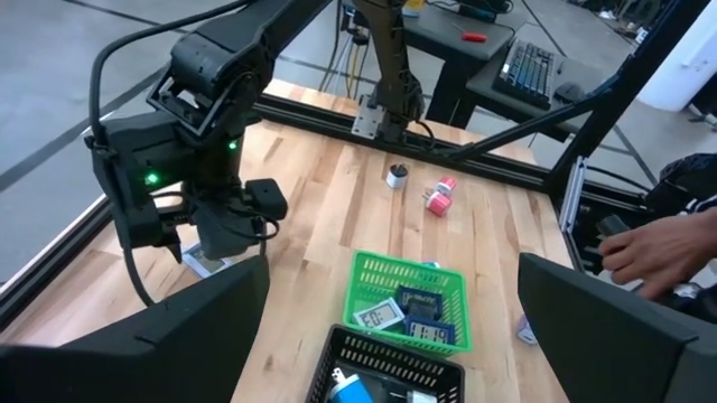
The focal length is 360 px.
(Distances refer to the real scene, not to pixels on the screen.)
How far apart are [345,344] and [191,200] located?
23.2cm

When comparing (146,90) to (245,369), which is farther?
(146,90)

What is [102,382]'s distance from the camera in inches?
1.90

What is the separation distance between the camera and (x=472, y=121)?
3.526ft

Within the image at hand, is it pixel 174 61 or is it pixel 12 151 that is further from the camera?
pixel 12 151

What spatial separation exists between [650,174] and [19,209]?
3.684 metres

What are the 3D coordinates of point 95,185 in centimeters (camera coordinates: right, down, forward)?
(-121.9, -9.0, 164.5)

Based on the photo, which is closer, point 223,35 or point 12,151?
point 223,35

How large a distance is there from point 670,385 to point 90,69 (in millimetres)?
2988

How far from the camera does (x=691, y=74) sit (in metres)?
3.302

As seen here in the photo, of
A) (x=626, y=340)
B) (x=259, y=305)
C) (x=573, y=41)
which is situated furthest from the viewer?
(x=573, y=41)

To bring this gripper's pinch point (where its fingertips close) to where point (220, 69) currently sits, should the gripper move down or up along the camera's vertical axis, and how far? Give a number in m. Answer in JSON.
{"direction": "up", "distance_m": 0.132}

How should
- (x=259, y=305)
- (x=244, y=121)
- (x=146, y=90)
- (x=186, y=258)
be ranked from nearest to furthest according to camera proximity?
(x=259, y=305), (x=244, y=121), (x=186, y=258), (x=146, y=90)

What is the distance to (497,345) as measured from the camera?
486 millimetres

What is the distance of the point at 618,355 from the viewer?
0.229 feet

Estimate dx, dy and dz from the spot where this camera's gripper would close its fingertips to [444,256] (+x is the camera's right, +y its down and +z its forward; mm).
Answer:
(122, 64, 473)

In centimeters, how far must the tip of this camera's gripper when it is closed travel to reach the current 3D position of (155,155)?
27.4

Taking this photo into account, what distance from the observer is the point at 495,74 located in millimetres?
988

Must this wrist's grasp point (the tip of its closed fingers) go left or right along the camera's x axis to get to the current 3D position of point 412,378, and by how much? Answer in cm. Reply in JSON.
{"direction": "right", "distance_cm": 4.9}

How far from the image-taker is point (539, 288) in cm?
9.5

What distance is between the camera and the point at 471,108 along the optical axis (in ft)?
3.318

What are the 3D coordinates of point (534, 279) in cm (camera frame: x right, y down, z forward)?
(4.7, 2.0, 9.7)

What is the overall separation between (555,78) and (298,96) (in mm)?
721

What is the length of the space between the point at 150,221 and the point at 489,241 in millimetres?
512

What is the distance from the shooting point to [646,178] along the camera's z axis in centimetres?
254.9

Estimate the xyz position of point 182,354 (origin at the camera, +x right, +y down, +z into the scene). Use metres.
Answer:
(-0.033, 0.027, 0.065)

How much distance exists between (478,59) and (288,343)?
812 millimetres
